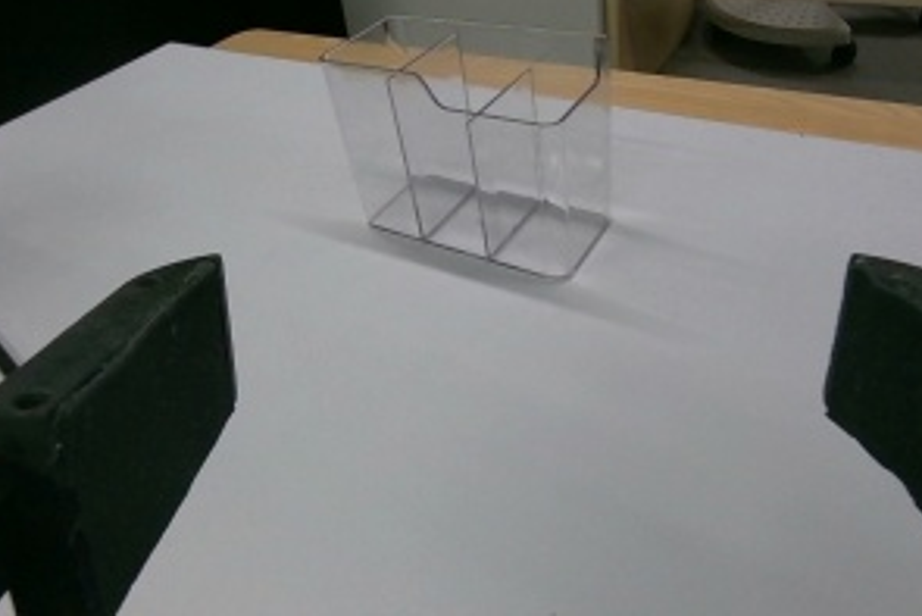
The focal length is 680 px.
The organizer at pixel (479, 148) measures 13.3 cm across.
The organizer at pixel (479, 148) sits 30.2 cm from the camera.
